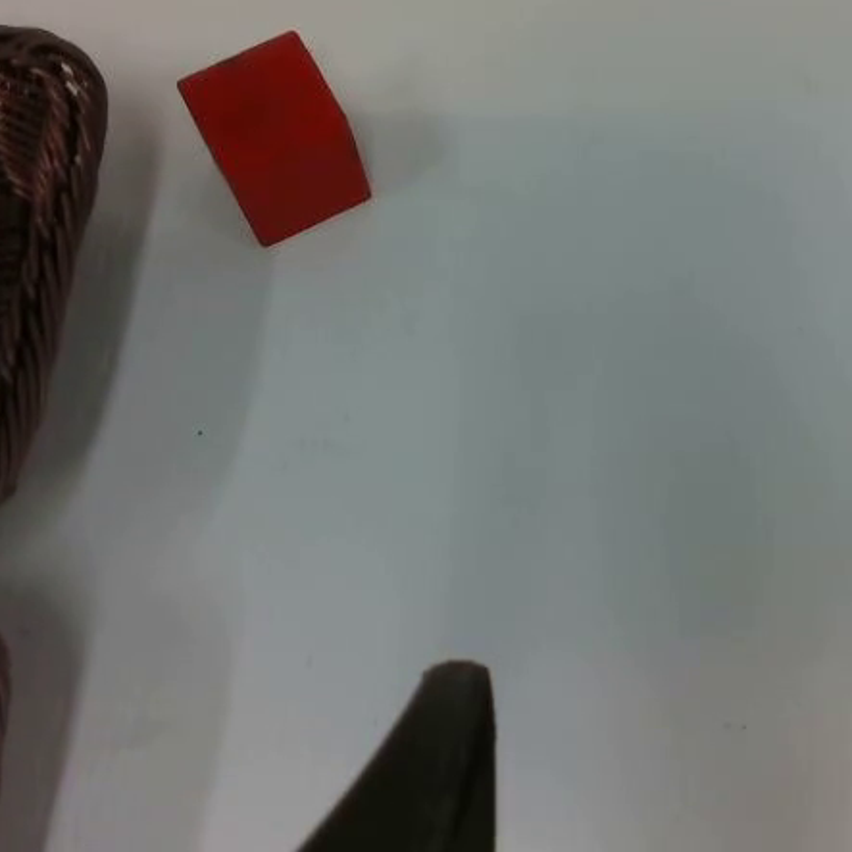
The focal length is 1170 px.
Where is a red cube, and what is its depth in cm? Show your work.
Location: (275, 137)
Endpoints: (239, 54), (319, 222)
Size in pixels = √((319 - 239)² + (222 - 54)²) = 186 px
True size ≈ 6.7 cm
Distance from the camera = focal length × true size / size in pixels = 1170 × 6.7 / 186 = 42.1 cm
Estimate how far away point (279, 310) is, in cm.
45.1
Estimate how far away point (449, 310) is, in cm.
44.9
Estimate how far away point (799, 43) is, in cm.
49.5
